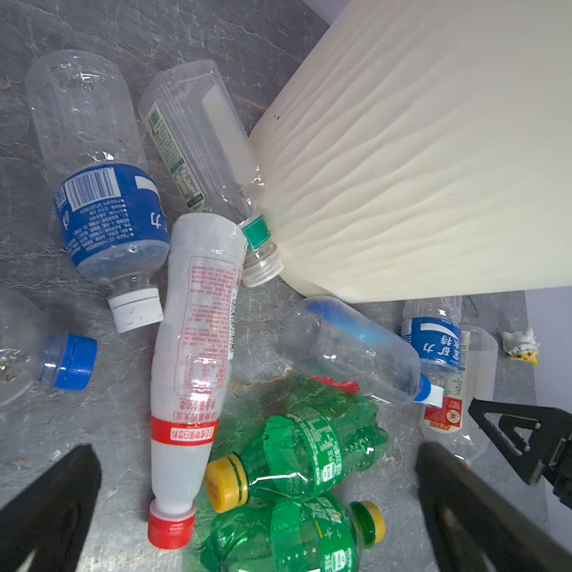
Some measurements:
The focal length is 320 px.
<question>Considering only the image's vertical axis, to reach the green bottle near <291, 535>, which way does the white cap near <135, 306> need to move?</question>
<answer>down</answer>
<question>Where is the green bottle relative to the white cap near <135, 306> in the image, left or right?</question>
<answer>right</answer>
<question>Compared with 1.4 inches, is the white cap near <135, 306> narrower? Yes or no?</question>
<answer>Yes.</answer>
